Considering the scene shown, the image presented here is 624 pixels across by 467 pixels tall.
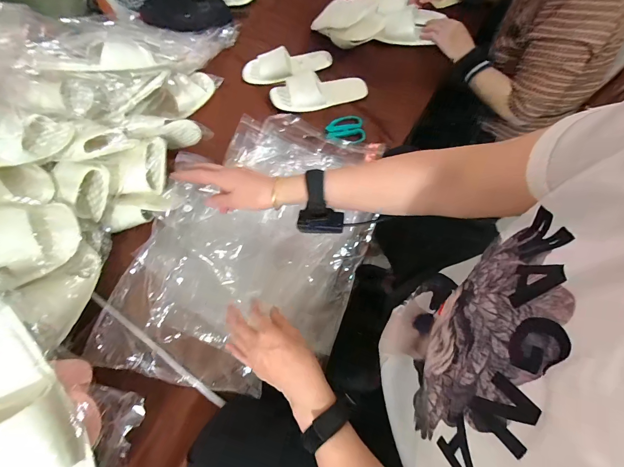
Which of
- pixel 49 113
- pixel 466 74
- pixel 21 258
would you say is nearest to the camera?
pixel 21 258

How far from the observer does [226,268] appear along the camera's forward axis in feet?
1.554

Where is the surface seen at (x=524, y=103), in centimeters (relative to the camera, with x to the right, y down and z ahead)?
(47.9, -29.4, 65.0)

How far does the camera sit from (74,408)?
0.348m

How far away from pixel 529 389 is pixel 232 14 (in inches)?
44.92

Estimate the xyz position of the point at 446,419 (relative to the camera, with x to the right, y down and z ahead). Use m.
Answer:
(0.109, 0.152, 0.234)

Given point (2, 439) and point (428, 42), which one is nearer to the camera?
point (2, 439)

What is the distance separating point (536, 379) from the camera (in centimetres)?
20.0

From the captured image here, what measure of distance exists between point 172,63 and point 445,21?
70.6cm

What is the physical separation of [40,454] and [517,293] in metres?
0.491

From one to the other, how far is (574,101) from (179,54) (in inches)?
38.96

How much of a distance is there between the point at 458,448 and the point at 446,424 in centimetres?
1.9

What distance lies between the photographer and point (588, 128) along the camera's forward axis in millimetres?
217

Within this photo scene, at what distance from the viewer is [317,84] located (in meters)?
0.699

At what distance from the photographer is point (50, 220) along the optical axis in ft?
1.443

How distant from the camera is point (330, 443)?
31.0 centimetres

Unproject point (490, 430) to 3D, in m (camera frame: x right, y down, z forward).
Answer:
(0.125, 0.138, 0.201)

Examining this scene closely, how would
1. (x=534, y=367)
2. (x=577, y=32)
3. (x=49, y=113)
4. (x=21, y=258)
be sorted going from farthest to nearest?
(x=577, y=32), (x=49, y=113), (x=21, y=258), (x=534, y=367)

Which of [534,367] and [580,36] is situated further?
[580,36]

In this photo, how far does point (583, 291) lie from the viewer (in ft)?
0.627

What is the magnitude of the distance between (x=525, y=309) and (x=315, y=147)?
0.493m

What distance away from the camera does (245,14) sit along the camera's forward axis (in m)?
0.931

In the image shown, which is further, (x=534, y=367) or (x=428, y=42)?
(x=428, y=42)
